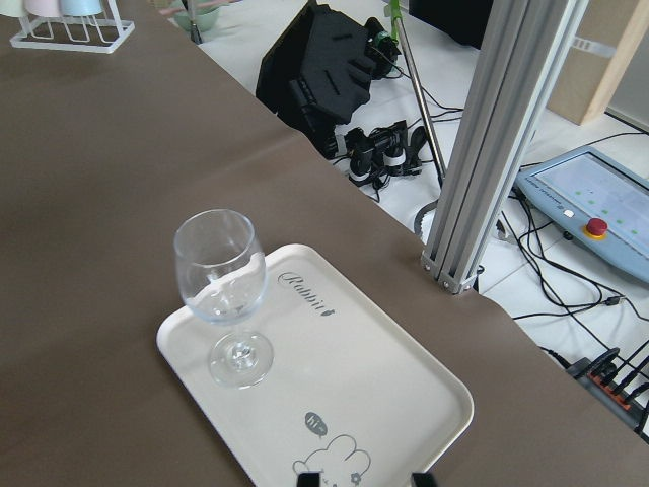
Q1. What's the distance to the spot at column 255, row 387 from the camera position? Answer in a sentence.
A1. Seen from the camera, the spot at column 255, row 387 lies at a depth of 500 mm.

Q2. Give me the depth of the spot at column 329, row 339. Answer in a sentence.
A2. The distance between the lens and the spot at column 329, row 339 is 541 mm.

Q3. camera to the spot at column 47, row 135 distance pls
Answer in a sentence.
A3. Seen from the camera, the spot at column 47, row 135 lies at a depth of 796 mm.

Q4. Can you tell how far the spot at column 291, row 78 is from the camera? Answer in a sentence.
A4. Seen from the camera, the spot at column 291, row 78 lies at a depth of 876 mm.

Q5. Is the spot at column 6, row 275 nearer to the camera than the spot at column 404, row 216, or the other way round? Answer in a sentence.
A5. Comparing the spot at column 404, row 216 with the spot at column 6, row 275, the nearer to the camera is the spot at column 6, row 275.

Q6. Depth estimate for the spot at column 330, row 121, please. Answer in a sentence.
A6. Along the camera's viewing axis, the spot at column 330, row 121 is 898 mm out.

